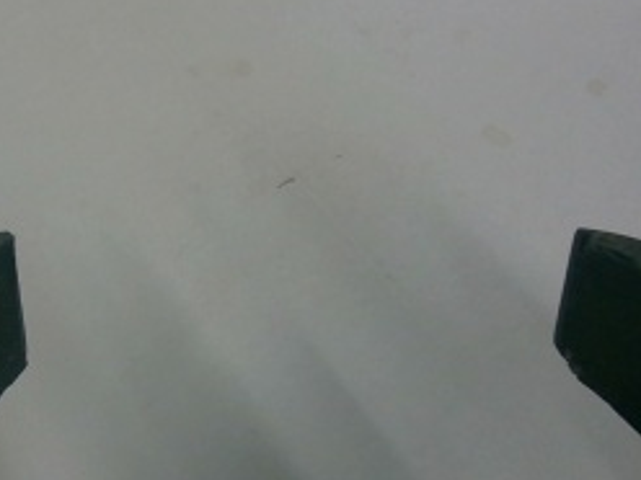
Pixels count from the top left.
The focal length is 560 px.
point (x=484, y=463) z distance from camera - 15 centimetres
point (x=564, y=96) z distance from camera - 20 centimetres
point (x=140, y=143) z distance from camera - 18 centimetres
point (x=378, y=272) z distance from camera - 17 centimetres
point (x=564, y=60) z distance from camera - 21 centimetres
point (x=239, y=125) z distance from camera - 19 centimetres
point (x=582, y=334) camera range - 9 centimetres
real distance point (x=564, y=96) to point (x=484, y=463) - 12 centimetres
